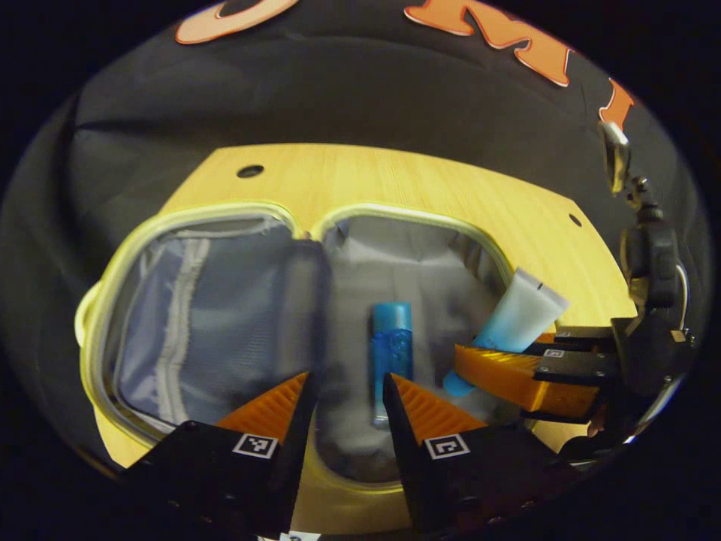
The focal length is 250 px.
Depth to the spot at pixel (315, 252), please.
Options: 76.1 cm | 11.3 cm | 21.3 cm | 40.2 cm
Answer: 21.3 cm
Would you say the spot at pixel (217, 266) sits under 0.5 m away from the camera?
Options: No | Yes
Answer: Yes
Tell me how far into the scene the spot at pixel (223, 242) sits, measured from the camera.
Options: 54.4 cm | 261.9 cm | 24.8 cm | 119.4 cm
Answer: 24.8 cm
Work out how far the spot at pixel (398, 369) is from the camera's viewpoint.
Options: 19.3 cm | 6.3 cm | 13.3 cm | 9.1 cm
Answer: 19.3 cm
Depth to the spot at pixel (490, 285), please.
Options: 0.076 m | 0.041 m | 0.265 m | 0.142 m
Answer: 0.265 m
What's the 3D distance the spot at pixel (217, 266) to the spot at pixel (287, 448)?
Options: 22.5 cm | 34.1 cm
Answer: 22.5 cm
